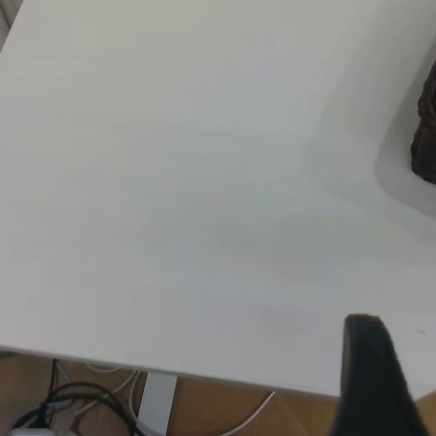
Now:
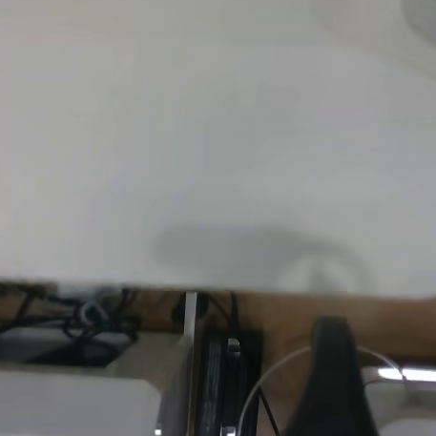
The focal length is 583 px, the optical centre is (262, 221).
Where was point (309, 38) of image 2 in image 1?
[301, 184]
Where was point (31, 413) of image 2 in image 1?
out of view
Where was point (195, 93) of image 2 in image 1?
[204, 213]
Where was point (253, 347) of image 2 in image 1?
out of view
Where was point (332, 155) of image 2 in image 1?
[315, 273]
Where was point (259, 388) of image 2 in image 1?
out of view
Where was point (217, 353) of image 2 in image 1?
on the gripper
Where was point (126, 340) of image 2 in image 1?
out of view
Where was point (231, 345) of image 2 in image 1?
on the gripper
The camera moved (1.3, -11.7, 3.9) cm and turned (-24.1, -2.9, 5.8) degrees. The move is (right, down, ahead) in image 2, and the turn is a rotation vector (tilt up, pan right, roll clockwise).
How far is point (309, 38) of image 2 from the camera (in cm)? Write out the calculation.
Match in image 1: (301, 184)
Lens distortion: small
With the camera's turn undone = (301, 184) rotated by (24.1, 2.9, -5.8) degrees = (320, -92)
Parallax in y = -92 - 38 = -130 px
Pixels from centre = -92 - 221 = -313 px
Depth = (focal length * move down - pixels from centre * move ahead) / parallax = (583 * (-11.7) - (-313) * 3.9) / (-130) = (-6821.1 - (-1220.7)) / (-130) = -5600.4 / (-130) = 43.1 cm
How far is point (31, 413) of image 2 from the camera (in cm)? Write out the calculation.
Match in image 1: out of view, so can't triangulate
Estimated depth ≈ 81.7 cm
